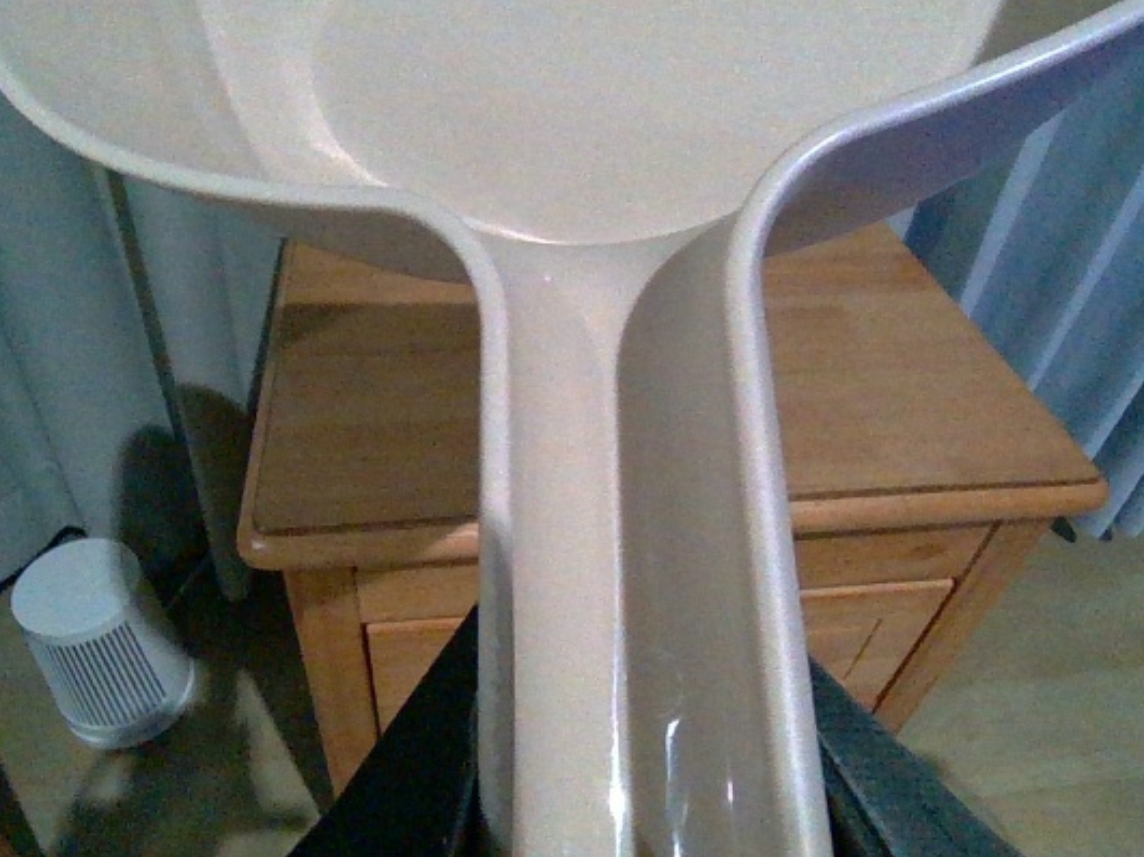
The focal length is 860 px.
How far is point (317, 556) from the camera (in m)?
0.43
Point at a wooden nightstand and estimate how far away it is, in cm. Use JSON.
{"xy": [391, 408], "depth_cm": 50.0}
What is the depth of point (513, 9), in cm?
17.6
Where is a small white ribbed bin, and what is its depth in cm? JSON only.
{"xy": [106, 642], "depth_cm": 73.4}
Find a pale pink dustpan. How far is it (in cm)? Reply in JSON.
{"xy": [563, 65], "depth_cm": 17.1}
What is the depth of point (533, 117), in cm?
17.1
